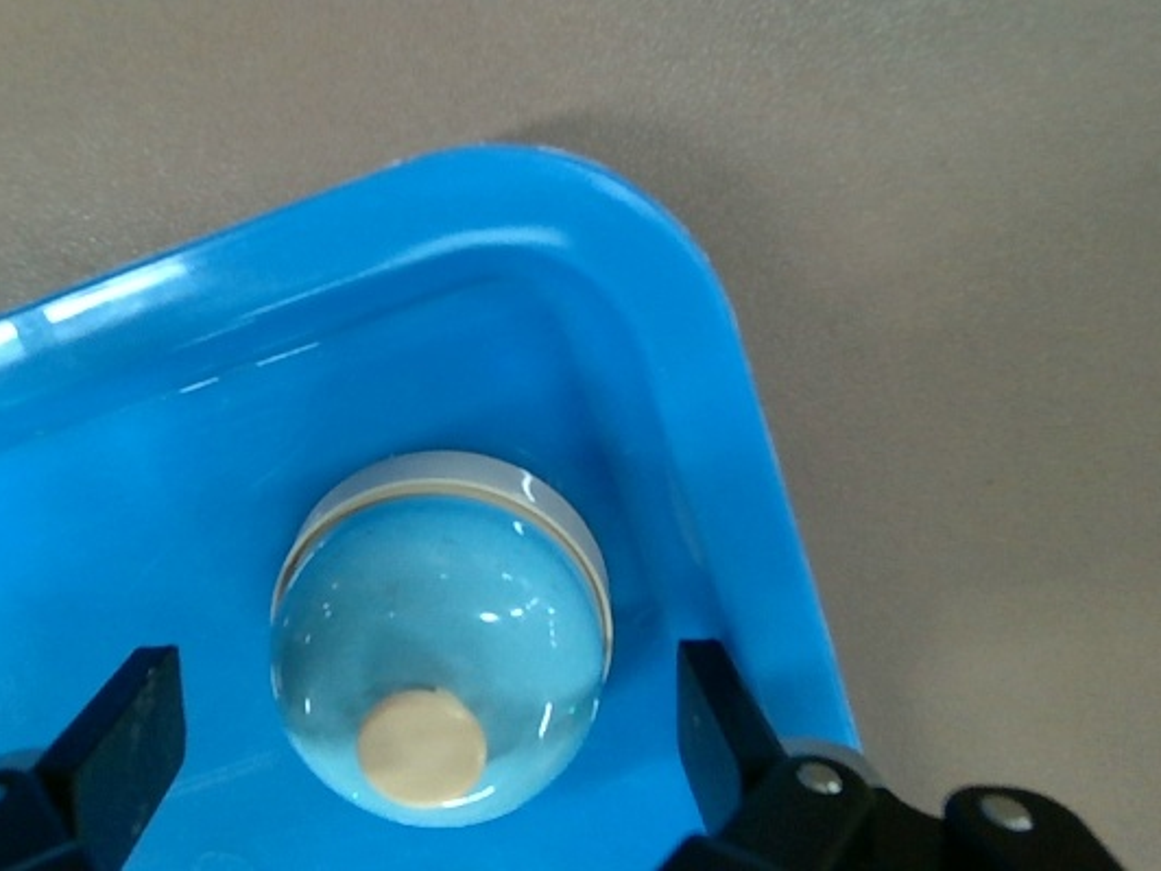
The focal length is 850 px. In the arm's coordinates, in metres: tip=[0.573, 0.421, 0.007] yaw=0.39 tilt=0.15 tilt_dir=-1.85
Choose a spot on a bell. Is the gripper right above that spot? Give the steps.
Bell: pixel (439, 627)
Where the gripper would land: (429, 658)
Offset right in the picture ≈ 0.005 m
Offset up in the picture ≈ 0.024 m
Picture right, in the arm's axes = (cos(yaw), sin(yaw)) = (cos(0.39), sin(0.39)) = (0.925, 0.380)
Picture up, in the arm's axes = (-sin(yaw), cos(yaw)) = (-0.380, 0.925)
Move = offset right · picture right + offset up · picture up = 0.005 · (0.925, 0.380) + 0.024 · (-0.380, 0.925) = (-0.004, 0.024) m
New position = tip + move = (0.573, 0.421) + (-0.004, 0.024) = (0.569, 0.445) m
Distance to move = √((-0.004)² + 0.024²) = 0.024 m
Lined up (within 0.02 m)? 0.024 ≥ 0.02, so no
